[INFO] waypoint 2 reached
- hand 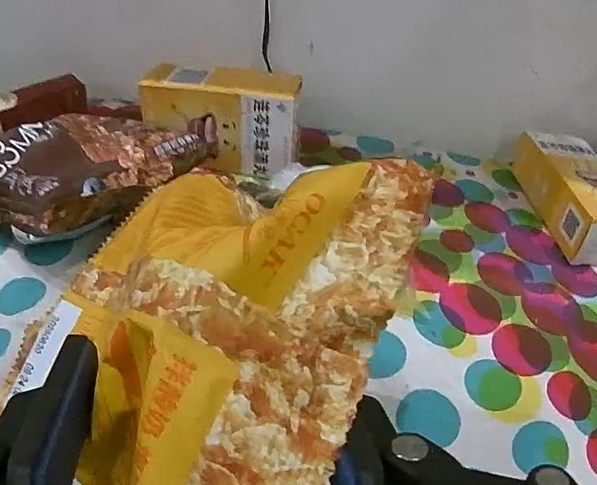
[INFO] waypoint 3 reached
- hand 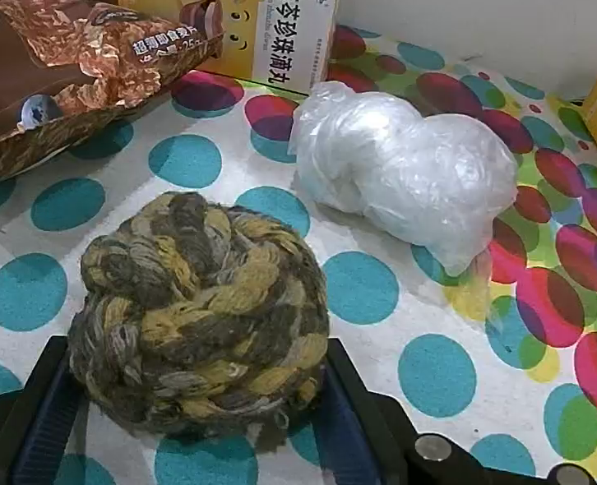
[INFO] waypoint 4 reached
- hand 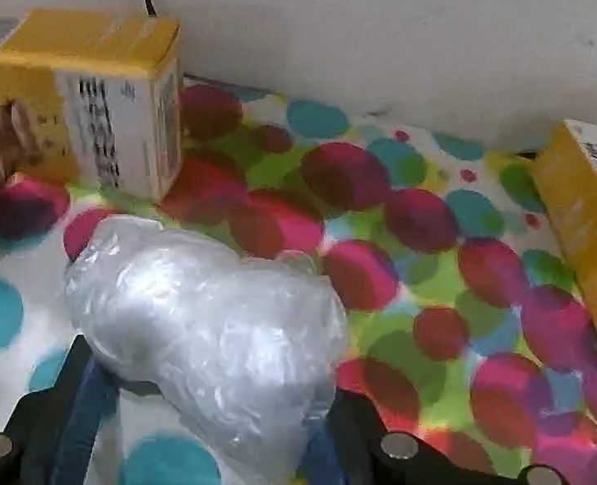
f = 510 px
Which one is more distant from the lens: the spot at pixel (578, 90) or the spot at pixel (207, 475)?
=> spot at pixel (578, 90)
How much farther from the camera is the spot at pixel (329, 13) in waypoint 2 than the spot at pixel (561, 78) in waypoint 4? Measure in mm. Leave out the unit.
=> 105
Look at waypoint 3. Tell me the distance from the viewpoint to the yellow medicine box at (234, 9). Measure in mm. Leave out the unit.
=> 169
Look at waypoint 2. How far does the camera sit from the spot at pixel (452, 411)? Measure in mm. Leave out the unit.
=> 172
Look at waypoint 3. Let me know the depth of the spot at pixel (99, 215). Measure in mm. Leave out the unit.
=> 144
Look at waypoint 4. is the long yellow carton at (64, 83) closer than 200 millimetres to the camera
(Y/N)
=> Y
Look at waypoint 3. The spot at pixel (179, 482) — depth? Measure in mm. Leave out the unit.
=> 105
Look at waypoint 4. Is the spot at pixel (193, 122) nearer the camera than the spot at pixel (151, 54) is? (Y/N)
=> N
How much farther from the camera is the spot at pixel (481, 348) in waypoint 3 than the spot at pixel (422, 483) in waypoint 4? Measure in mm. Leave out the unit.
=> 66
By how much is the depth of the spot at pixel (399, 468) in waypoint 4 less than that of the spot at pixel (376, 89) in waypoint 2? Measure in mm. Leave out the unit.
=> 224
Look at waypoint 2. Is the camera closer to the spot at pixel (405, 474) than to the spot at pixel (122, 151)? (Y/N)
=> Y
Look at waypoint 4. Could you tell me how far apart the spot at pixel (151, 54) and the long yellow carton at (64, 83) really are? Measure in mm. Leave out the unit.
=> 25
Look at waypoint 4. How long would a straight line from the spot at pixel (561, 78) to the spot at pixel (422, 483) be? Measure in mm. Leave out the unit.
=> 165
